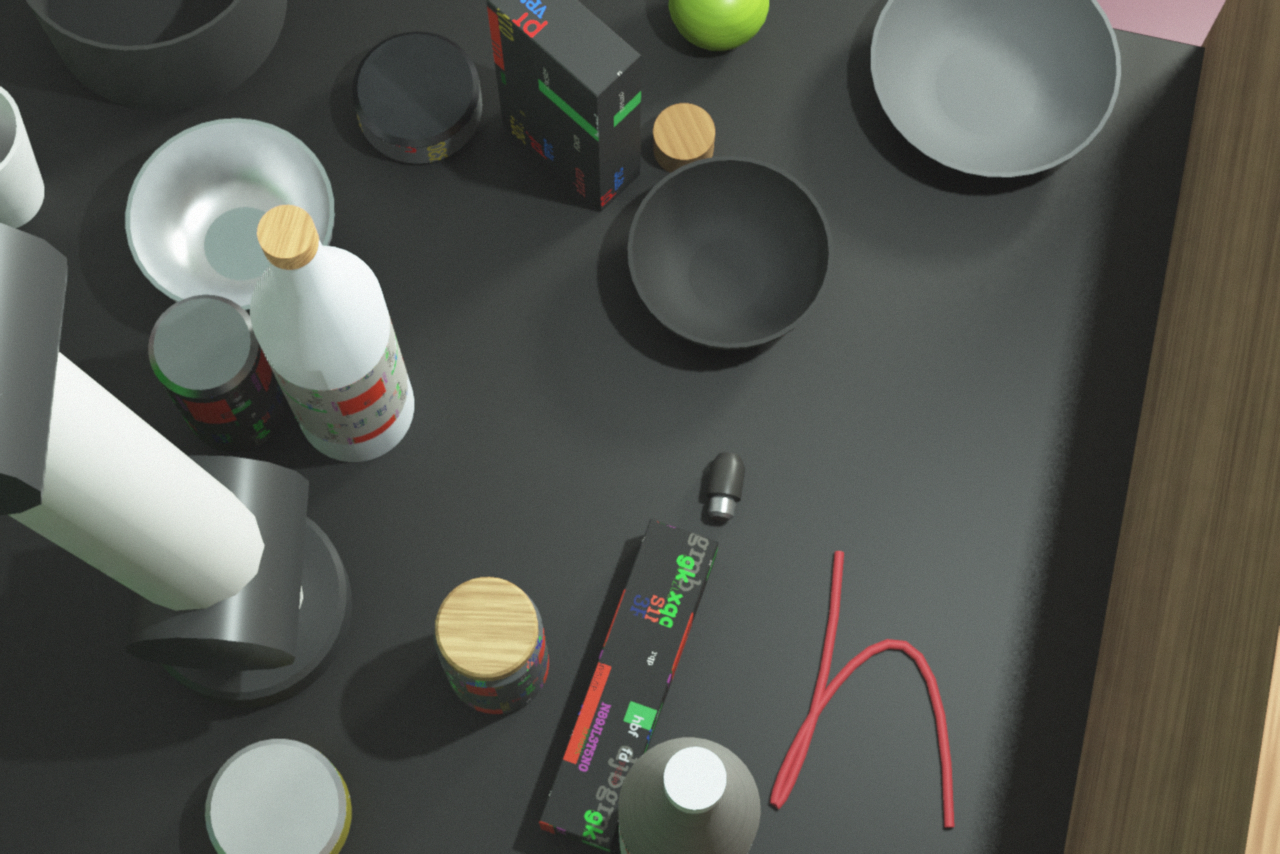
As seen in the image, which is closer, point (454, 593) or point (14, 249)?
point (14, 249)

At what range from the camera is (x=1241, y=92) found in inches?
52.20

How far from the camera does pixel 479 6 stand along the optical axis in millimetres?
1516

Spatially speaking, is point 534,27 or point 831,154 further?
point 831,154

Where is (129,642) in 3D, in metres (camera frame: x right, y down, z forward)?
(-0.289, 0.122, 1.242)

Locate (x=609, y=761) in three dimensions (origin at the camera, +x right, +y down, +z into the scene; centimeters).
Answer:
(-1.8, 20.2, 132.6)

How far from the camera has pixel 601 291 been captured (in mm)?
1455

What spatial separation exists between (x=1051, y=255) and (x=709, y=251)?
228 millimetres

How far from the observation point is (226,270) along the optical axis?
145.4 cm

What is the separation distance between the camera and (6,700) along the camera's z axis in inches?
54.09

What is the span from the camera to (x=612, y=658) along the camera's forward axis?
4.411 feet

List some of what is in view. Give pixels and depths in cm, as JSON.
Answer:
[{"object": "cylinder", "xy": [682, 136], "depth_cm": 145.9}, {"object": "bowl", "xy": [996, 79], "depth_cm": 149.7}]

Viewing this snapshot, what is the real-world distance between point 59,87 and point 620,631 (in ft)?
1.788

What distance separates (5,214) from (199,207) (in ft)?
0.409

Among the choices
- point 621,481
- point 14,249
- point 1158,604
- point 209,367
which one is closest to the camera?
point 14,249

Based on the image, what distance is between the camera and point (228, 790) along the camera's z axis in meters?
1.323

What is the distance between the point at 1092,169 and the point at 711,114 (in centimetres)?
26.0

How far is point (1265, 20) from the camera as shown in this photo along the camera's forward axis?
1.299 metres
